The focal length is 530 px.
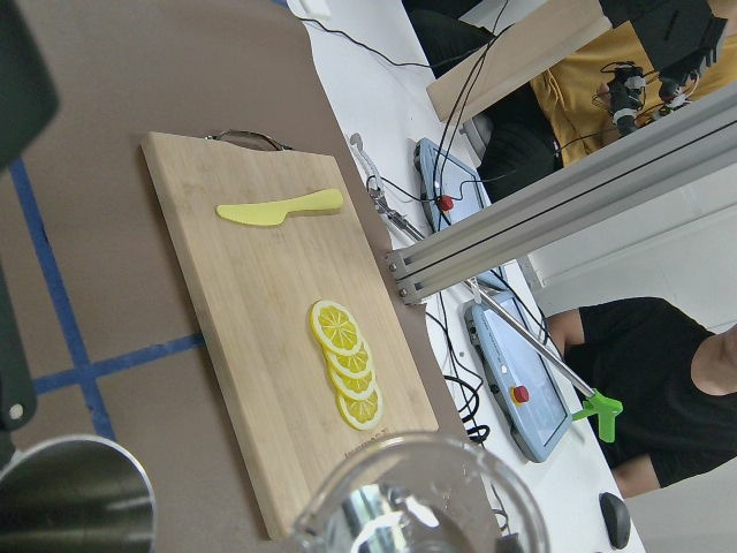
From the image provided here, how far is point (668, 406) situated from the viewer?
132.3 centimetres

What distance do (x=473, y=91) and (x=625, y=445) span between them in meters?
0.971

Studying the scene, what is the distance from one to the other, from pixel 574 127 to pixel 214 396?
142.6cm

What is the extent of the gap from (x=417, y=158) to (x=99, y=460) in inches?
37.68

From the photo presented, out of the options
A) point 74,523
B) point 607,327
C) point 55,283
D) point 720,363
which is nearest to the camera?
point 74,523

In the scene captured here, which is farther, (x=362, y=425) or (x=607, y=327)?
(x=607, y=327)

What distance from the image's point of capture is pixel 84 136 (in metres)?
0.400

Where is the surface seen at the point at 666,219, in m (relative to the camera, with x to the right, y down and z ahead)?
(1.207, -0.225, 2.168)

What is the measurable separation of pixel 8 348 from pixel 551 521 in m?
0.968

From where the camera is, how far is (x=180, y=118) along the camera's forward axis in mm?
481

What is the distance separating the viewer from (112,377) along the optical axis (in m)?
0.347

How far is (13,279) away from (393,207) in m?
0.665

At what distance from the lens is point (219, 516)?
36.7 centimetres

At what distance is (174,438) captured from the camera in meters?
0.364

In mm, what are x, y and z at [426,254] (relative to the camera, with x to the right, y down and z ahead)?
(65, -24, 608)

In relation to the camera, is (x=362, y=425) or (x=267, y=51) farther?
(x=267, y=51)

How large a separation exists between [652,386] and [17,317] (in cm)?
140.4

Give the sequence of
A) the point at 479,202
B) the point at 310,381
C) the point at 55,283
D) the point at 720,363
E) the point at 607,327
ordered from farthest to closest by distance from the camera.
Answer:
the point at 607,327 > the point at 720,363 > the point at 479,202 > the point at 310,381 > the point at 55,283

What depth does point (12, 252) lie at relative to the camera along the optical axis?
0.329 metres

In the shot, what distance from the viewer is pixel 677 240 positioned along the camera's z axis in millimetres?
2159

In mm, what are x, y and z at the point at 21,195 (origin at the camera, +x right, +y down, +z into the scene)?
(-228, -52, 347)

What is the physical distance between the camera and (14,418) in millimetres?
144

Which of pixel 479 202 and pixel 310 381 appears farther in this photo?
pixel 479 202
